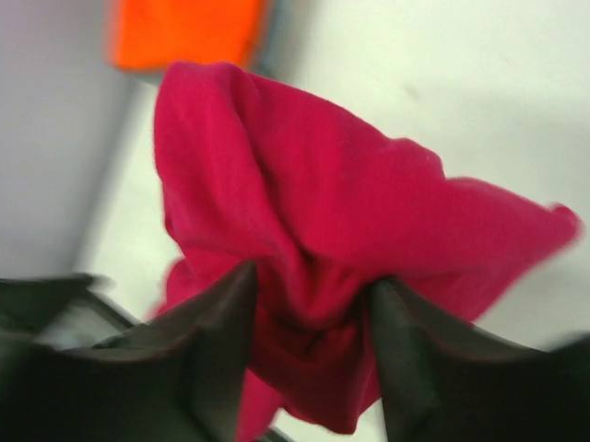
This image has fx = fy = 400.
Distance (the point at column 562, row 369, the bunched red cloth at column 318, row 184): 0.101 meters
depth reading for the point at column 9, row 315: 0.347 meters
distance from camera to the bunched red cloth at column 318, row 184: 0.132 meters
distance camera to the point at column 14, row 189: 0.666 meters
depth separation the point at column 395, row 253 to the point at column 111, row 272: 0.532 meters
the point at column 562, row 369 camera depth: 0.037 meters
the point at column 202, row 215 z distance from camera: 0.144 meters
